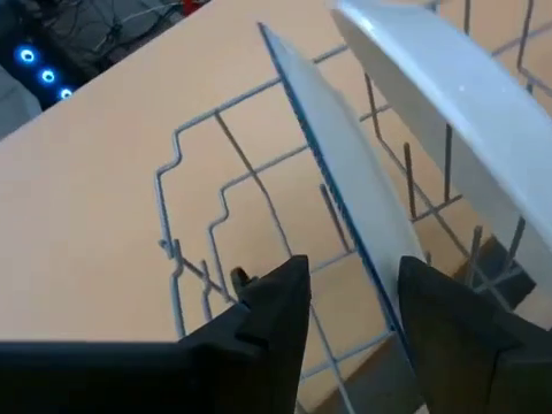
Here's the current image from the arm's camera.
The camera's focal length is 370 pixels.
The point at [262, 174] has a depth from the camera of 442 mm.
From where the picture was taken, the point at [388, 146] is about 397 mm away.
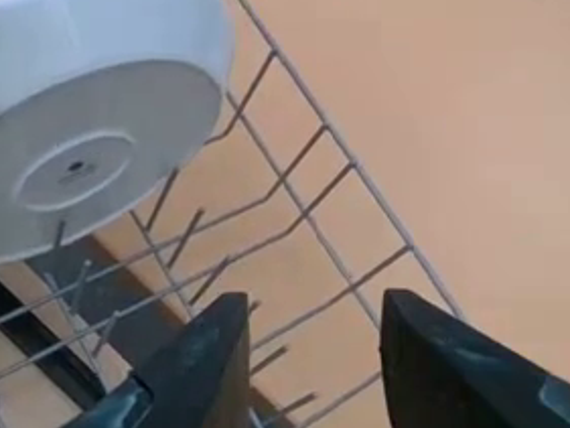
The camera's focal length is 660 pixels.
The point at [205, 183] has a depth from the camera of 555 mm.
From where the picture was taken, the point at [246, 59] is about 634 mm away.
